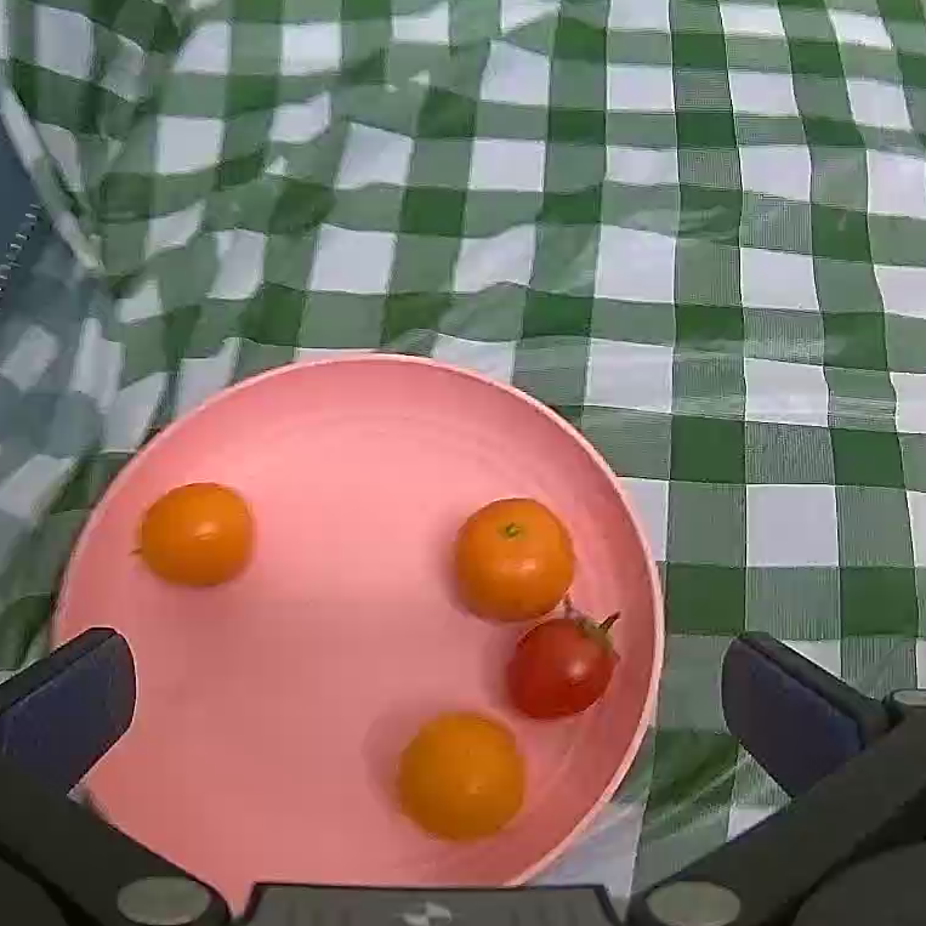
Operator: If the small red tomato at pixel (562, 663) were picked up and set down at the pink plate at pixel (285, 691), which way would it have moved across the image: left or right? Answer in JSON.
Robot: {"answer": "left"}
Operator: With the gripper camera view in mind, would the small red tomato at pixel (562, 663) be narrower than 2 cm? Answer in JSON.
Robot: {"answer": false}
